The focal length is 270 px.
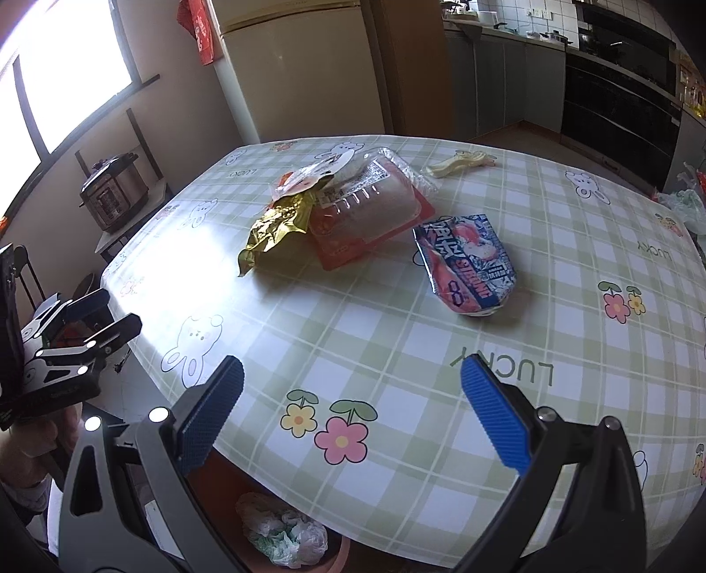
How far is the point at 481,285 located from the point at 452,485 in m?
0.165

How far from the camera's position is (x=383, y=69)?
76.5 cm

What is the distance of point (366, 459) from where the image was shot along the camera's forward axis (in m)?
0.169

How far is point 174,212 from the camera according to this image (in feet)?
1.709

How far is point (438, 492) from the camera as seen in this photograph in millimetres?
142

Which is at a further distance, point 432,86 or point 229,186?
point 432,86

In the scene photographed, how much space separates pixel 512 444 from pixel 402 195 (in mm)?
255

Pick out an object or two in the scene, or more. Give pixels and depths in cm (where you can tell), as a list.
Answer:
- brown bin (281, 529)
- pale yellow scrap (459, 158): 37.8 cm
- flattened blue wrapper (467, 265): 23.7 cm

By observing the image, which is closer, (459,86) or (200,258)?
(200,258)

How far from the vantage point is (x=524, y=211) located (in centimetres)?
29.9

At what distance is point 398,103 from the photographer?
862 millimetres

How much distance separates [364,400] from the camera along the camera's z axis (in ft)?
0.654

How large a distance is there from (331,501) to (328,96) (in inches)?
38.05

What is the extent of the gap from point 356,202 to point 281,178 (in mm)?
278

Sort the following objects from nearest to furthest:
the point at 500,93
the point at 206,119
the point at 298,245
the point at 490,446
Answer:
the point at 490,446
the point at 298,245
the point at 206,119
the point at 500,93

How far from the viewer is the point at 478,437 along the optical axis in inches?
6.33

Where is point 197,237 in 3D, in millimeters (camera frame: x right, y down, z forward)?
(-270, -79, 413)

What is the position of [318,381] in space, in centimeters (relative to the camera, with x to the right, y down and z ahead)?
(-2.9, 8.3, 21.7)
